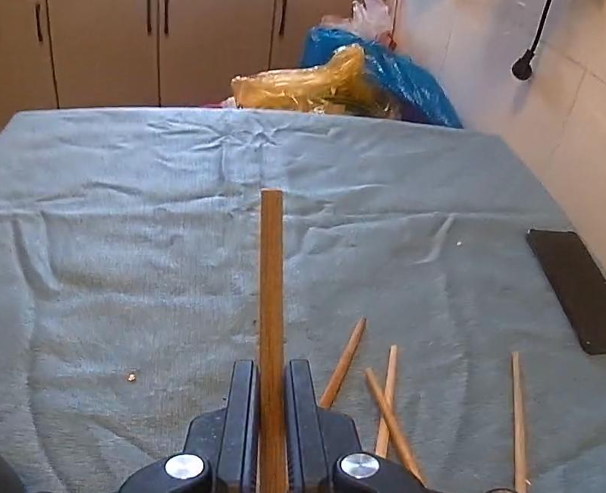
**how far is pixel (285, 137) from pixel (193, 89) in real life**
approx. 1.057 metres

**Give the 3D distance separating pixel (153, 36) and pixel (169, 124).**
approx. 0.987 metres

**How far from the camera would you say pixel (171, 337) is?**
approx. 0.311 metres

